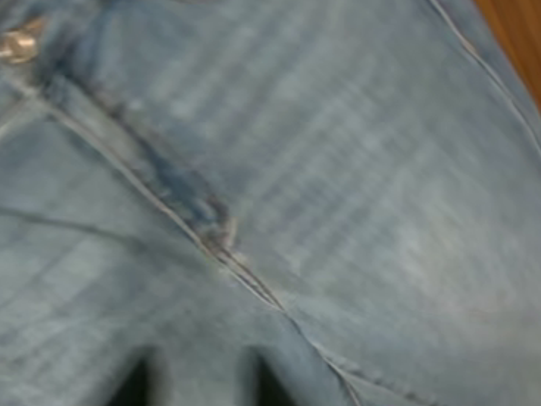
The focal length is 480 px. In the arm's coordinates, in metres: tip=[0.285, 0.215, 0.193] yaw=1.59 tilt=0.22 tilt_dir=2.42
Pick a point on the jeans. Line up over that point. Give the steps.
Jeans: at (168, 152)
Where the gripper would land: (153, 158)
Offset right in the picture ≈ 0.009 m
Offset up in the picture ≈ 0.004 m
Picture right, in the arm's axes = (cos(yaw), sin(yaw)) = (cos(1.59), sin(1.59)) = (-0.019, 1.000)
Picture up, in the arm's axes = (-sin(yaw), cos(yaw)) = (-1.000, -0.019)
Move = offset right × picture right + offset up × picture up = 0.009 × (-0.019, 1.000) + 0.004 × (-1.000, -0.019) = (-0.004, 0.009) m
Target = tip + move = (0.285, 0.215) + (-0.004, 0.009) = (0.281, 0.224) m
Length of the move = √((-0.004)² + 0.009²) = 0.010 m
Already lined up (within 0.02 m)? 0.010 < 0.02, so yes
